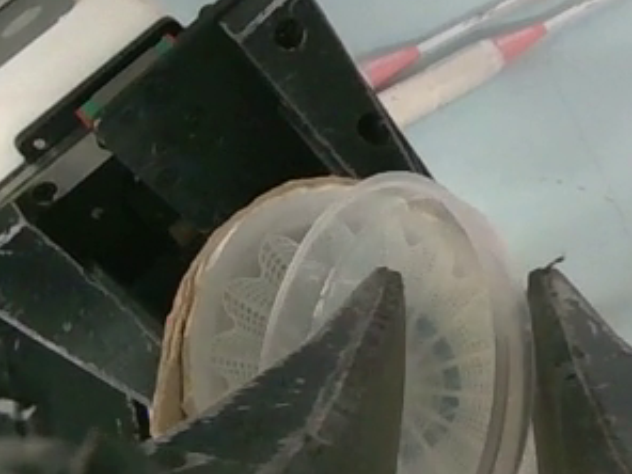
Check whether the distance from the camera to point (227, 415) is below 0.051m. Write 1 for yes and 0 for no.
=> 0
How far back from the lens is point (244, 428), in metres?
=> Roughly 0.087m.
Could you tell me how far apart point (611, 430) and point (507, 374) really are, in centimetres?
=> I get 7.2cm.
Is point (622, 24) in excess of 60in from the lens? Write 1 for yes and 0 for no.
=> 0
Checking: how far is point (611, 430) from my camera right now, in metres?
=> It's roughly 0.079m from the lens.
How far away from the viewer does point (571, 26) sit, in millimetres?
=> Depth: 633mm.
